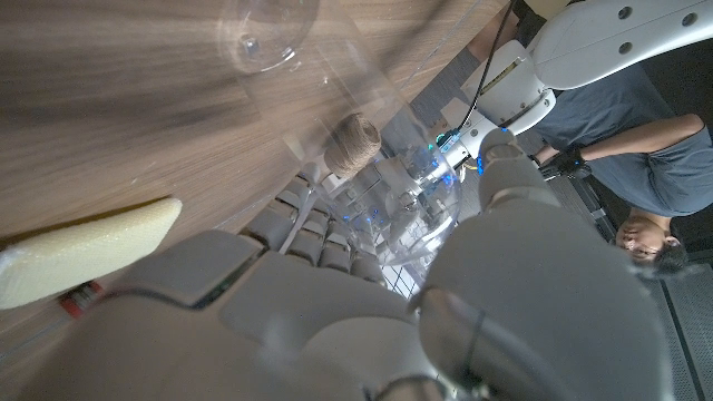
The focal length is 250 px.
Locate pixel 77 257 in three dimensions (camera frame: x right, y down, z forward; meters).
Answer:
(-0.190, 0.030, 0.166)

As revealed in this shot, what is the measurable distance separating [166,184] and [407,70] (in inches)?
14.66

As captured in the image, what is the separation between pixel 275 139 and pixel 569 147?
4.966 ft

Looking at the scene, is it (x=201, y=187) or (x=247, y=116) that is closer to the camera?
(x=247, y=116)

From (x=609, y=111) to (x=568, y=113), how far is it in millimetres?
142

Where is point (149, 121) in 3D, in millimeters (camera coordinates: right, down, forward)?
(-120, -46, 141)

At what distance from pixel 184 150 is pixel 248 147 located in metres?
0.074

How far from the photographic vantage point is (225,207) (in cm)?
35.9

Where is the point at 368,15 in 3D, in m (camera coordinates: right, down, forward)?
(0.006, -0.145, 0.201)

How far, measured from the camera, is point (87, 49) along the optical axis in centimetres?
9.4

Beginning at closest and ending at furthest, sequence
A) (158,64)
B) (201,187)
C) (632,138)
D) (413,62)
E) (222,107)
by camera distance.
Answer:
(158,64), (222,107), (201,187), (413,62), (632,138)

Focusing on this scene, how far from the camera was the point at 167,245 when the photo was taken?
12.72 inches

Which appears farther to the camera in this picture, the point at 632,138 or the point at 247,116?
the point at 632,138

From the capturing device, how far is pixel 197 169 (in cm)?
22.0

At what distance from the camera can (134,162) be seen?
0.520 feet

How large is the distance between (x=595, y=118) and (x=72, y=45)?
1.533 meters

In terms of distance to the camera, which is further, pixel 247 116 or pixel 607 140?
pixel 607 140

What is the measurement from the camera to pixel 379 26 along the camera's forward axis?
22.9cm

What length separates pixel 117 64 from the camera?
0.343 feet

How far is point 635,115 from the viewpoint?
1027 mm

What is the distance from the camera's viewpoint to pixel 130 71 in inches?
4.37

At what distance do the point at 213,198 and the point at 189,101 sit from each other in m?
0.176

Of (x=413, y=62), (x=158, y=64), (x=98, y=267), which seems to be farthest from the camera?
(x=413, y=62)
